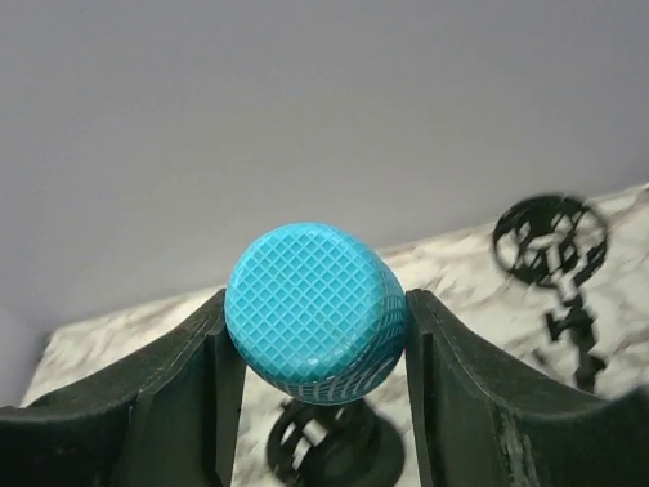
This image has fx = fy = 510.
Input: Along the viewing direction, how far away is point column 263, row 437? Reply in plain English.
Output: That's 706 mm.
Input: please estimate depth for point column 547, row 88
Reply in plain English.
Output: It's roughly 611 mm from the lens.
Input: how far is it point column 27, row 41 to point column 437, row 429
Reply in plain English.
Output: About 679 mm apart.
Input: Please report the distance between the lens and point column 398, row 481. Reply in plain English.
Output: Looks like 597 mm.
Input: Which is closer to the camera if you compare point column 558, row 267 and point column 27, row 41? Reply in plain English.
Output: Point column 558, row 267 is nearer.
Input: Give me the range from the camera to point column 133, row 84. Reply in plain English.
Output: Around 635 mm.
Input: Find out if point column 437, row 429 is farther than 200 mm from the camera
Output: no
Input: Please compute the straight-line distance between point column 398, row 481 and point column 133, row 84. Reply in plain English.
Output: ~581 mm
